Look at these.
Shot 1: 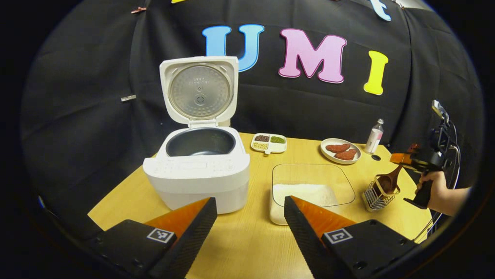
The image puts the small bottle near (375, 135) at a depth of 21 inches.
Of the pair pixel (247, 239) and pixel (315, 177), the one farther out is pixel (315, 177).
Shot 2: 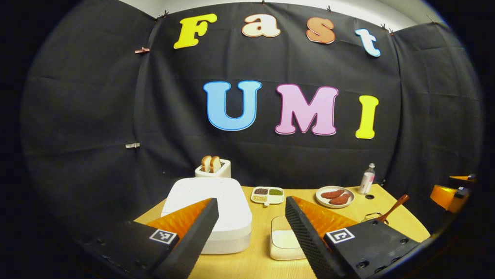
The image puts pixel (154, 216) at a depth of 19 inches.
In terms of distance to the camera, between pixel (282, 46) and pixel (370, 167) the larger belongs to pixel (282, 46).
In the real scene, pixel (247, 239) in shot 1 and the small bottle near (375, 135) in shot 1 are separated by 28 inches, point to point.
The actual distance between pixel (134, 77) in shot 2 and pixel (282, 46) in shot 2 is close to 38 inches.
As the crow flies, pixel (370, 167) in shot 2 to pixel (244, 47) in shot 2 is 40 inches.
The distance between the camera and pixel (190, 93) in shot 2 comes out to 34 inches.
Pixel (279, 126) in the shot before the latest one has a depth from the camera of 33 inches.
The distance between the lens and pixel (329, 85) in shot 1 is 26 inches.
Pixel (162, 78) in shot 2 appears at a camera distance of 32 inches.
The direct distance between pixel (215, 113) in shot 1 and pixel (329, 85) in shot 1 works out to 23 inches.
